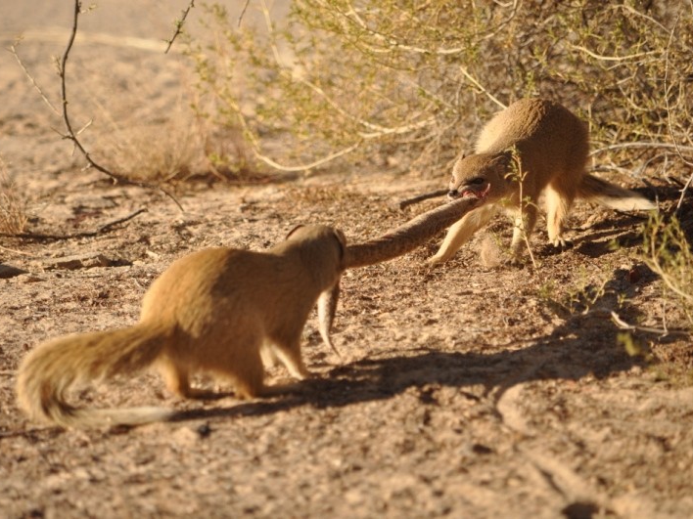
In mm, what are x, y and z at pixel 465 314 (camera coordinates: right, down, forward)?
(636, 293, 9810)

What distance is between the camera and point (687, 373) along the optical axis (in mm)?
7875

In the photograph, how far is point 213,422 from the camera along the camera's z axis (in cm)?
750

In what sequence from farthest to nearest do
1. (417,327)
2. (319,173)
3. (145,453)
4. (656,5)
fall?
(319,173), (656,5), (417,327), (145,453)

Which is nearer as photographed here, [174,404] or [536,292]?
[174,404]

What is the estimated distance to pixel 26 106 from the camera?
79.8ft

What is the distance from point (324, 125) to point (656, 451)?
864cm

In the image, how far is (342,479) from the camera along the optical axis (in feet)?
21.5

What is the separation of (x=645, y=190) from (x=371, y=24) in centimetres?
310

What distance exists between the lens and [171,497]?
6.36 metres

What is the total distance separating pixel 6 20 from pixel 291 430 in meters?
34.1

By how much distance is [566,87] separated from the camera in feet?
48.0

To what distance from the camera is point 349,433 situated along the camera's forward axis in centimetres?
721

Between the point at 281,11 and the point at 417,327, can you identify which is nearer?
the point at 417,327

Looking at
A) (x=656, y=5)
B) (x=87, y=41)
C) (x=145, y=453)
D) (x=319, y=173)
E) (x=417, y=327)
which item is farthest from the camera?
(x=87, y=41)

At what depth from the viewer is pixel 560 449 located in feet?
22.4

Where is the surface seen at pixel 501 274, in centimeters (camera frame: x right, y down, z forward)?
(95, 9, 1120)

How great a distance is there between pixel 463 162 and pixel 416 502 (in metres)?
5.39

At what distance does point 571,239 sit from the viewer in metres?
12.4

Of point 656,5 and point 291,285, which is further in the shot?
point 656,5

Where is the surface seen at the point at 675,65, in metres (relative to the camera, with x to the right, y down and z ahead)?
(2.20, -1.30, 12.28)

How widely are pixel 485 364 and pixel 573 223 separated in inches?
198

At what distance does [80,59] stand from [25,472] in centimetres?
2330
